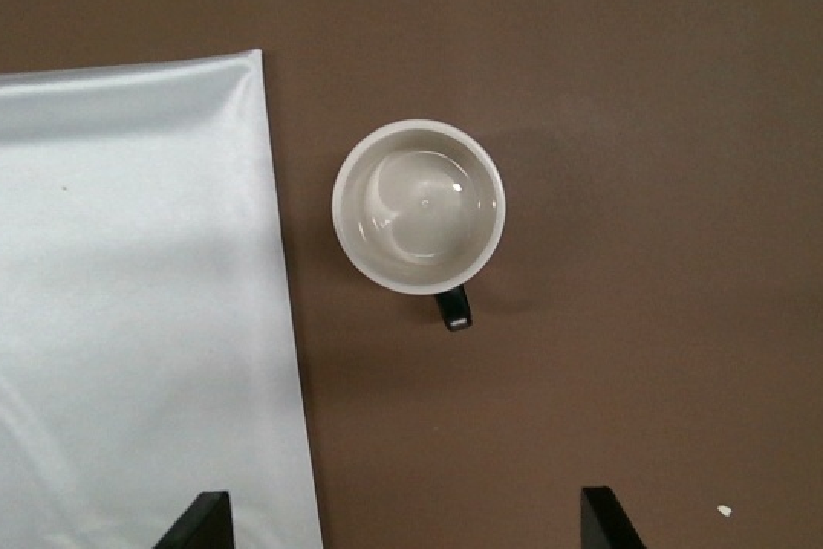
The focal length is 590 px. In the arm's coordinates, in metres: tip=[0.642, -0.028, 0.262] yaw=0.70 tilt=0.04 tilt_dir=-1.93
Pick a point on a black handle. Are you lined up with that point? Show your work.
Black handle: pixel (452, 302)
Spot straight below the gripper: (440, 316)
Gap right in the picture ~ 0.009 m
Gap up in the picture ~ 0.016 m
Picture right, in the arm's axes = (cos(yaw), sin(yaw)) = (cos(0.70), sin(0.70)) = (0.765, 0.644)
Picture up, in the arm's axes = (-sin(yaw), cos(yaw)) = (-0.644, 0.765)
Move = gap right * picture right + gap up * picture up = 0.009 * (0.765, 0.644) + 0.016 * (-0.644, 0.765) = (-0.003, 0.018) m
Target = tip + move = (0.642, -0.028) + (-0.003, 0.018) = (0.639, -0.010) m
Distance to move = sqrt((-0.003)**2 + 0.018**2) = 0.018 m
Lined up (within 0.02 m)? 0.018 < 0.02, so yes
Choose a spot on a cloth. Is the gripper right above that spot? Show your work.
Cloth: pixel (126, 363)
Spot straight below the gripper: (440, 316)
Gap right in the picture ~ -0.231 m
Gap up in the picture ~ -0.033 m
Picture right, in the arm's axes = (cos(yaw), sin(yaw)) = (cos(0.70), sin(0.70)) = (0.765, 0.644)
Picture up, in the arm's axes = (-sin(yaw), cos(yaw)) = (-0.644, 0.765)
Move = gap right * picture right + gap up * picture up = -0.231 * (0.765, 0.644) + (-0.033) * (-0.644, 0.765) = (-0.155, -0.174) m
Target = tip + move = (0.642, -0.028) + (-0.155, -0.174) = (0.487, -0.202) m
Distance to move = sqrt((-0.155)**2 + (-0.174)**2) = 0.233 m
Lined up (within 0.02 m)? 0.233 >= 0.02, so no
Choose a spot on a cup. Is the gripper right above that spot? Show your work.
Cup: pixel (418, 196)
Spot straight below the gripper: (440, 316)
Gap right in the picture ~ -0.014 m
Gap up in the picture ~ 0.085 m
Picture right, in the arm's axes = (cos(yaw), sin(yaw)) = (cos(0.70), sin(0.70)) = (0.765, 0.644)
Picture up, in the arm's axes = (-sin(yaw), cos(yaw)) = (-0.644, 0.765)
Move = gap right * picture right + gap up * picture up = -0.014 * (0.765, 0.644) + 0.085 * (-0.644, 0.765) = (-0.065, 0.056) m
Target = tip + move = (0.642, -0.028) + (-0.065, 0.056) = (0.577, 0.028) m
Distance to move = sqrt((-0.065)**2 + 0.056**2) = 0.086 m
Lined up (within 0.02 m)? 0.086 >= 0.02, so no
